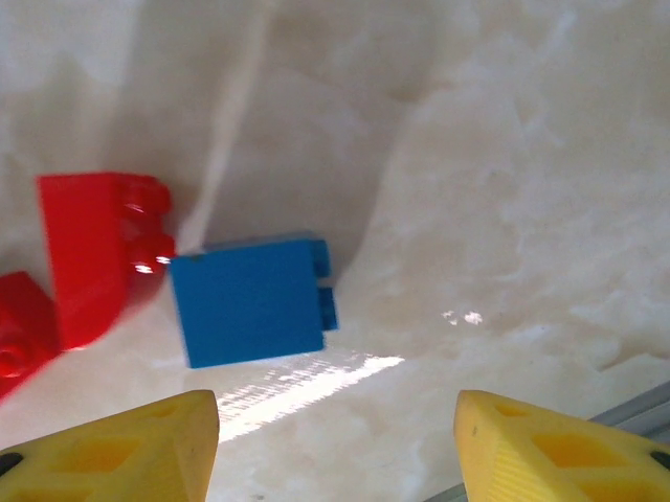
### Against the red brick at (99, 251), is the blue brick at (251, 301) positioned right or left in this shot?
Right

### Is the gripper opening of 6 cm wide enough to fit around the blue brick at (251, 301)?
Yes

